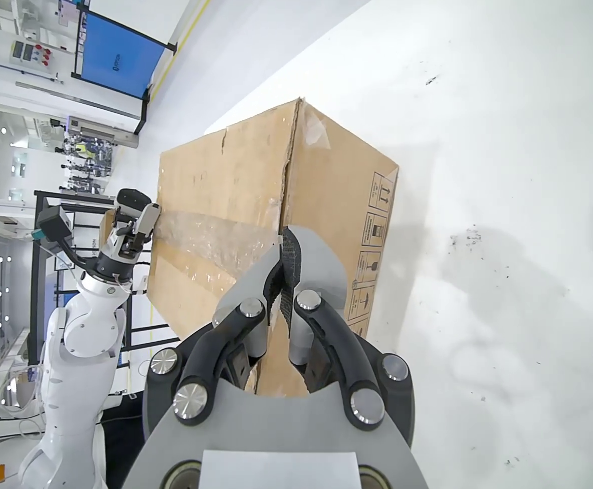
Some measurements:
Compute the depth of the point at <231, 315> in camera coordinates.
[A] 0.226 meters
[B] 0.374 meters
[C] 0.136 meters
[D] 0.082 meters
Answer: [D] 0.082 meters
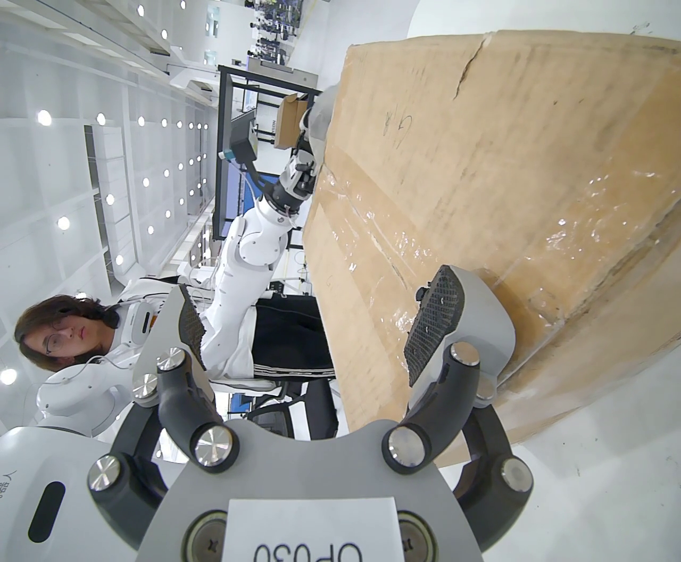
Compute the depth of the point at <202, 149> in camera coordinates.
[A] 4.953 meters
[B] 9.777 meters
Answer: [A] 4.953 meters
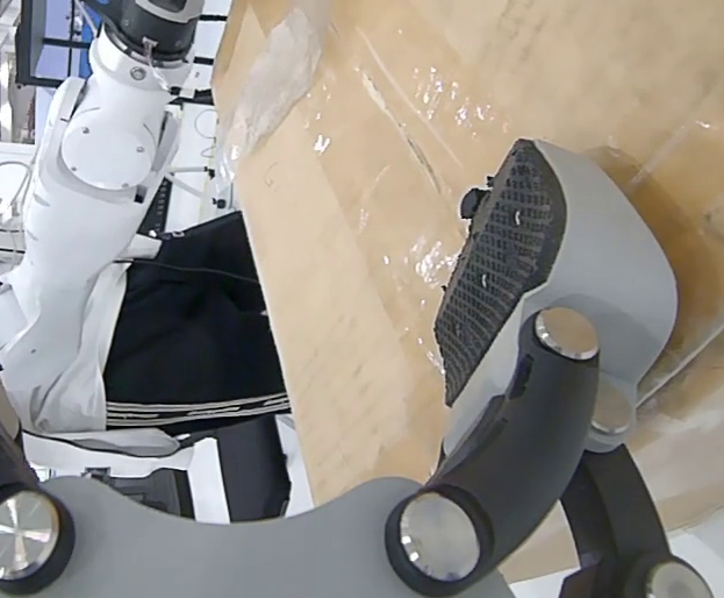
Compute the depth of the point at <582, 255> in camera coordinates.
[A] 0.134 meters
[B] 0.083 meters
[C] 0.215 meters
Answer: [B] 0.083 meters
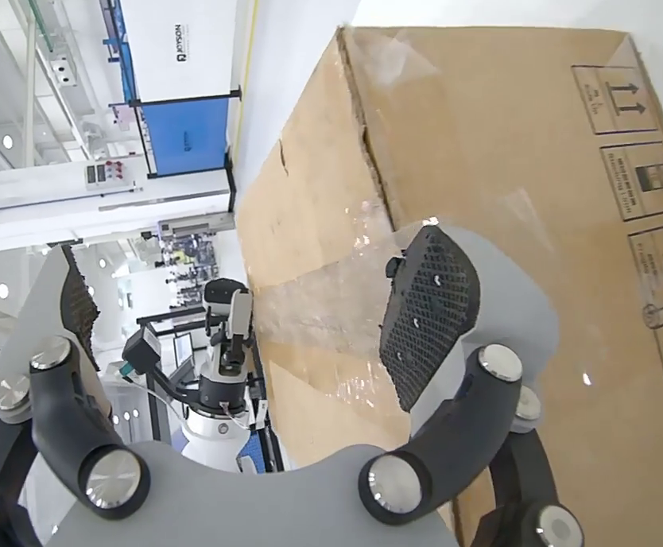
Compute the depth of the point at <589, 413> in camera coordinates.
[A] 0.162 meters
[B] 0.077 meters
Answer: [A] 0.162 meters
